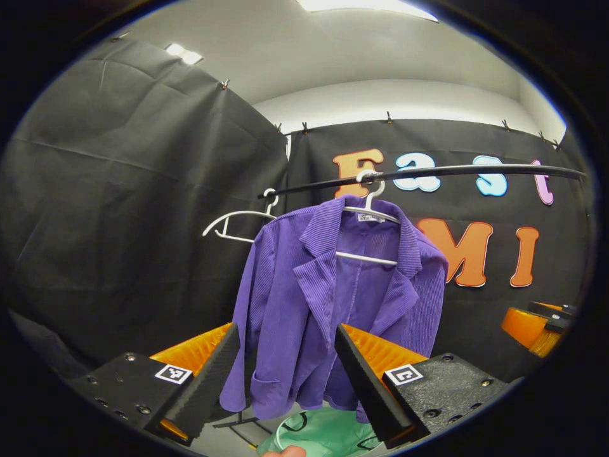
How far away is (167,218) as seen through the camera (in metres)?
0.54

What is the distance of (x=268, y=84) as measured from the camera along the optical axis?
1683 millimetres

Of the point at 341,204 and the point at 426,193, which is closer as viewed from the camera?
the point at 341,204

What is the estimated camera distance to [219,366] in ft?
0.27

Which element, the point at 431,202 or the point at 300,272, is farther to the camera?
the point at 431,202

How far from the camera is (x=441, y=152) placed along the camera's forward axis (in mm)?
763

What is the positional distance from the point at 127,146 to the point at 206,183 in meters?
0.35

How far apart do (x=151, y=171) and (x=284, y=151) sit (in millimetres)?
871

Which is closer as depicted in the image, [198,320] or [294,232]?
[294,232]

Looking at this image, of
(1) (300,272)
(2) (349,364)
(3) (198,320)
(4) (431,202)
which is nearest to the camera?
(2) (349,364)

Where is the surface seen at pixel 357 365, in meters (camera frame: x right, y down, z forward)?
(0.031, 0.085, 0.085)

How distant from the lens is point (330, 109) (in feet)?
5.48

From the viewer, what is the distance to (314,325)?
32.3cm

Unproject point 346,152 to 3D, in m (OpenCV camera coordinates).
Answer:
(0.229, -0.462, 1.010)

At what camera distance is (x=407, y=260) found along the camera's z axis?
33.1 centimetres

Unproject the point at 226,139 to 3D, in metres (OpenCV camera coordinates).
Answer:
(-0.332, -0.443, 0.755)

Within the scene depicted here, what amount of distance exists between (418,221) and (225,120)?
0.98 metres

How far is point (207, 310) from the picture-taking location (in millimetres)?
653

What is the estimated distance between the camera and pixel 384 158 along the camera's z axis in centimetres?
90.2

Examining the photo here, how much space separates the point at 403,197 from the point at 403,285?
63.9cm

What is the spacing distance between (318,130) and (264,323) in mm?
1200

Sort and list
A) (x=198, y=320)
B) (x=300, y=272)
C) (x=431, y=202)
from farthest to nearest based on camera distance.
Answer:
1. (x=431, y=202)
2. (x=198, y=320)
3. (x=300, y=272)

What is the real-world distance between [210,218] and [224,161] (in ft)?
0.92
